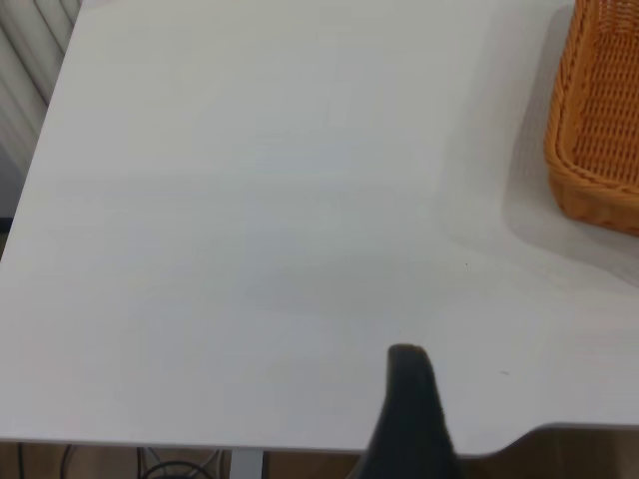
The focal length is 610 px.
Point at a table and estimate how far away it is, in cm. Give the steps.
Location: (250, 200)
Opposite edges: (12, 228), (597, 228)
Size in pixels = 597 - 12 = 585 px
Real size ≈ 54.8 cm
Distance = focal length · real size / size in pixels = 610 · 54.8 / 585 = 57.1 cm
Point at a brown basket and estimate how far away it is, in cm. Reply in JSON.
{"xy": [600, 120], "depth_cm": 58.3}
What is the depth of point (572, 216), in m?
0.558
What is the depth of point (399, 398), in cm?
10.3
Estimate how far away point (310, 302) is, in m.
0.538
